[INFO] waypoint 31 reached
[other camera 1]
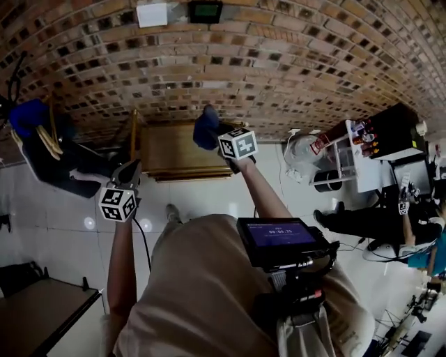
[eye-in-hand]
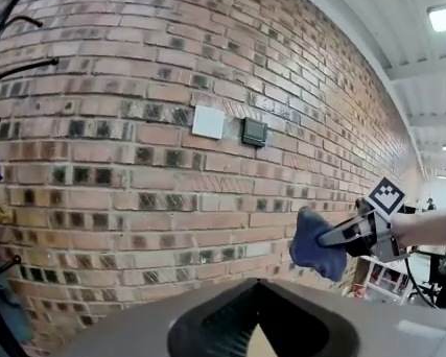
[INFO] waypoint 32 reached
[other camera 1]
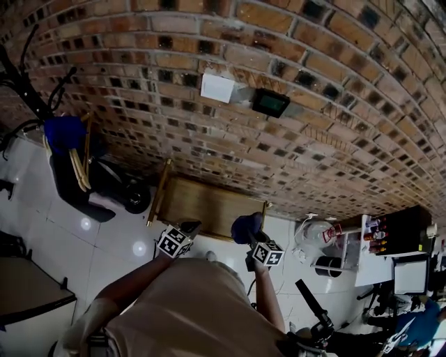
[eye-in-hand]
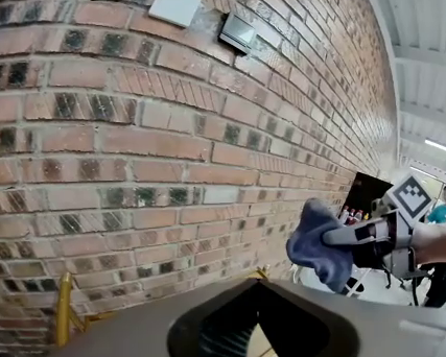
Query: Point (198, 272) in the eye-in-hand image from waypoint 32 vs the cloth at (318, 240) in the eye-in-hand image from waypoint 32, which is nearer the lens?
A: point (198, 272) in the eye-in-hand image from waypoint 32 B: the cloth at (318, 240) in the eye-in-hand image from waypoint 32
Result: B
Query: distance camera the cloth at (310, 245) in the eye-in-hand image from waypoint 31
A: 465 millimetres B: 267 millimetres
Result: B
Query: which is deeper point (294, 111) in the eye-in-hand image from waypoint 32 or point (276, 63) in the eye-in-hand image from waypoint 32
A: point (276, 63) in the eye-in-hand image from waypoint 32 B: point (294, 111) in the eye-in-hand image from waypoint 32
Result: B
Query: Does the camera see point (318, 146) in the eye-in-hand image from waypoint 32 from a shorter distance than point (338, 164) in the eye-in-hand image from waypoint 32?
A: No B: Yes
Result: B
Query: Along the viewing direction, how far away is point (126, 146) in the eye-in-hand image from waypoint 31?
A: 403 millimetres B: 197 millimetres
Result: A
